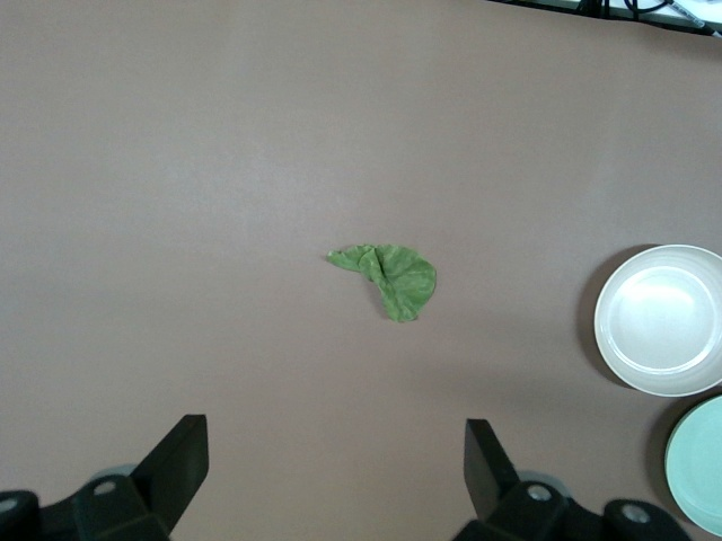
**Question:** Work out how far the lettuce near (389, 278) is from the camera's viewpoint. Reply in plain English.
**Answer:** From the viewpoint of this photo, the lettuce near (389, 278) is 59.4 centimetres away.

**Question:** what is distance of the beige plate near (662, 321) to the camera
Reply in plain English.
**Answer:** The z-distance from the camera to the beige plate near (662, 321) is 57.7 centimetres.

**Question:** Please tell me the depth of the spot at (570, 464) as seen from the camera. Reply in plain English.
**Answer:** From where the picture was taken, the spot at (570, 464) is about 60.0 centimetres away.

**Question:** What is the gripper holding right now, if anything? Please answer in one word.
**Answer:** Nothing

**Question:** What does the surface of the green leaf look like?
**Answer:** It looks crinkled, with lighter veins running through it.

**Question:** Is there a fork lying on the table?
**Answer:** No, there isn't.

